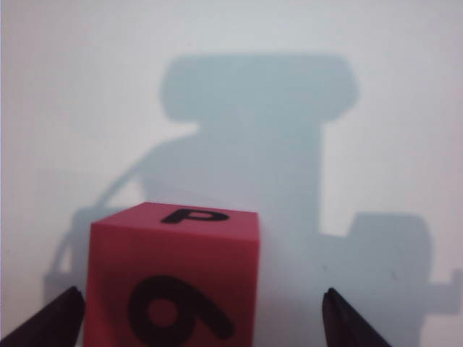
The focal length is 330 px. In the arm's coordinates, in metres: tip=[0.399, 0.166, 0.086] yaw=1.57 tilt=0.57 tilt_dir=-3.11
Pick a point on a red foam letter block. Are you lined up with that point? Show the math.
Red foam letter block: at (172, 277)
Going straight down, the gripper lands at: (204, 300)
Error right in the image: about -0.009 m
Error up in the image: about 0.006 m
Image right, in the arm's axes = (cos(yaw), sin(yaw)) = (cos(1.57), sin(1.57)) = (0.001, 1.000)
Image up, in the arm's axes = (-sin(yaw), cos(yaw)) = (-1.000, 0.001)
Move = error right * image right + error up * image up = -0.009 * (0.001, 1.000) + 0.006 * (-1.000, 0.001) = (-0.006, -0.009) m
New position = tip + move = (0.399, 0.166) + (-0.006, -0.009) = (0.393, 0.157) m
Length of the move = sqrt((-0.006)^2 + (-0.009)^2) = 0.011 m
Lined up (within 0.02 m)? 0.011 < 0.02, so yes
